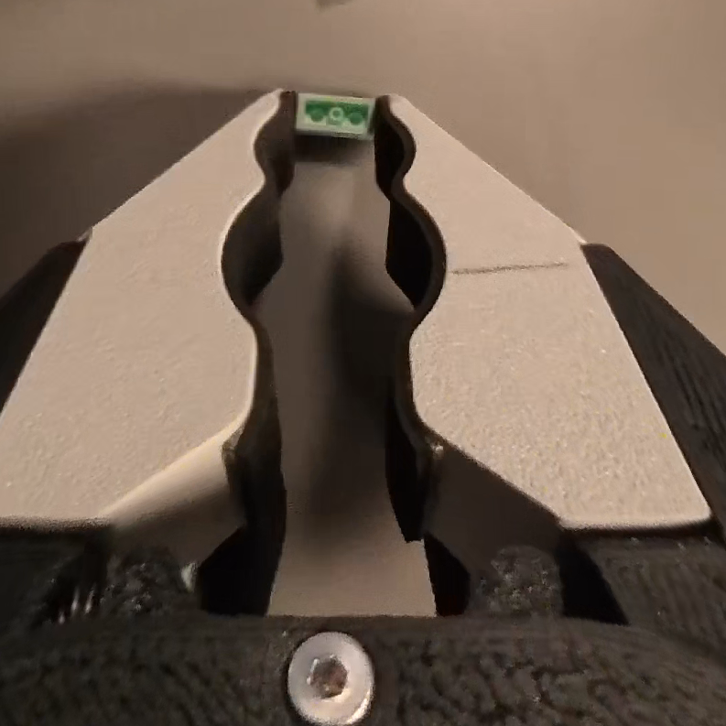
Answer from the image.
Please verify whether the lens is less than 6 cm from the spot at pixel (254, 311). -> no
I'd like the distance from the camera to the spot at pixel (558, 602). [centimeters] -> approx. 6.5 cm
If I drew a straight line from the spot at pixel (324, 31) to the spot at pixel (219, 246), how long would it be? [centimeters] -> approx. 7.9 cm
Which one is farther, camera-wise: the spot at pixel (465, 329) or the spot at pixel (324, 31)? -> the spot at pixel (324, 31)
In terms of distance to the camera, which is greater: the spot at pixel (281, 28) or the spot at pixel (219, 246)? -> the spot at pixel (281, 28)
Q: distance between the spot at pixel (558, 602) and the spot at pixel (254, 311)? [centimeters] -> approx. 9.3 cm
Please estimate how far the spot at pixel (281, 28) lies from the spot at pixel (465, 329). [centimeters] -> approx. 9.6 cm
